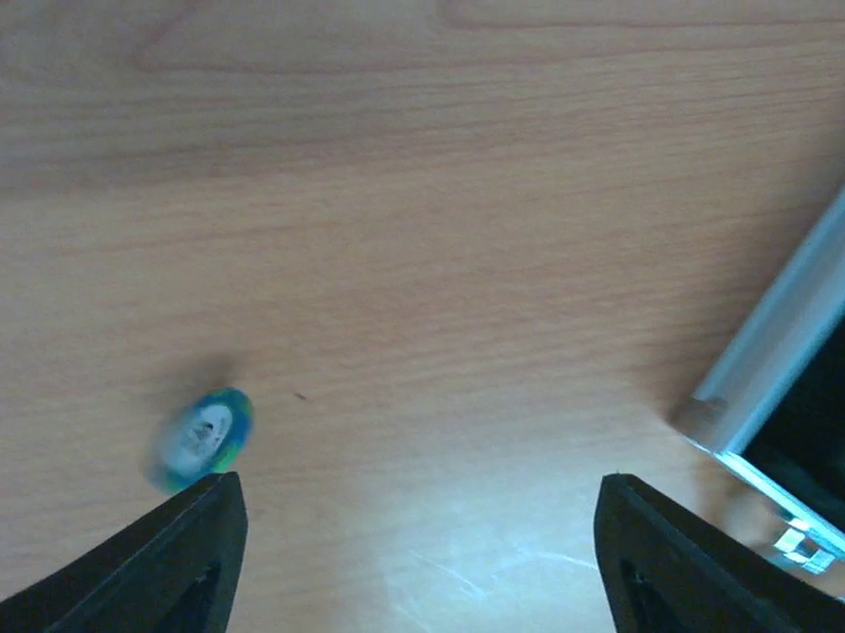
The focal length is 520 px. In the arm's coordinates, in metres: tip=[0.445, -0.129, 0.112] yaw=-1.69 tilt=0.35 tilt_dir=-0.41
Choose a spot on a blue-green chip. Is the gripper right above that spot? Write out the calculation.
Blue-green chip: at (201, 435)
Spot straight below the gripper: (394, 384)
Offset right in the image ≈ -0.068 m
Offset up in the image ≈ -0.013 m
Image right, in the arm's axes = (cos(yaw), sin(yaw)) = (cos(-1.69), sin(-1.69)) = (-0.119, -0.993)
Image up, in the arm's axes = (-sin(yaw), cos(yaw)) = (0.993, -0.119)
Move = offset right · image right + offset up · image up = -0.068 · (-0.119, -0.993) + (-0.013) · (0.993, -0.119) = (-0.005, 0.069) m
New position = tip + move = (0.445, -0.129) + (-0.005, 0.069) = (0.440, -0.060) m
Length of the move = √((-0.005)² + 0.069²) = 0.069 m
Lined up (within 0.02 m)? 0.069 ≥ 0.02, so no
